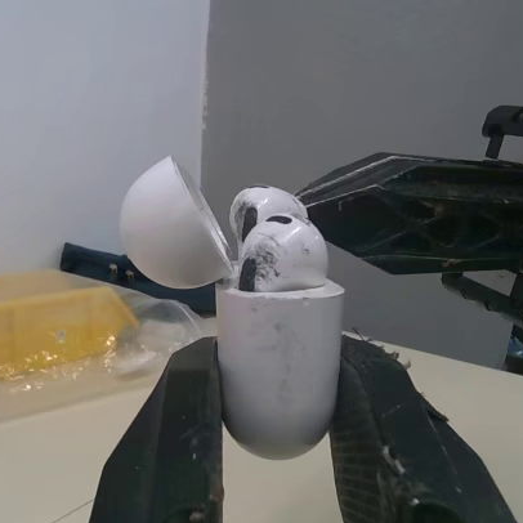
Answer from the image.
Question: When swapping the earbud heads at (272, 232) and the case lid at (173, 224), which object travels toward the right of the frame: the case lid at (173, 224) or the earbud heads at (272, 232)?
A: the case lid B: the earbud heads
Answer: A

Question: If the earbud heads at (272, 232) were nudged slightly to the right from the camera's view, would the earbud heads at (272, 232) and the case lid at (173, 224) end up closer together or further apart?
A: closer together B: further apart
Answer: B

